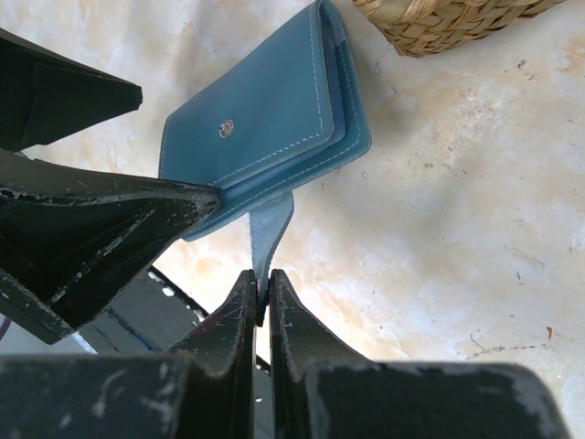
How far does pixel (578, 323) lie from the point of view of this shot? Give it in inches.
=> Around 6.1 in
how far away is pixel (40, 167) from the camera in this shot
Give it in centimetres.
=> Around 11.2 cm
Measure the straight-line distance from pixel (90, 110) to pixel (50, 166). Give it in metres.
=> Around 0.107 m
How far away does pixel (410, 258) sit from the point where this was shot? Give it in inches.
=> Around 7.2 in
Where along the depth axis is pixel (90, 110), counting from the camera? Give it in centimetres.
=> Around 20.7 cm
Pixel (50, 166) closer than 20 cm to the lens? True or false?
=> True
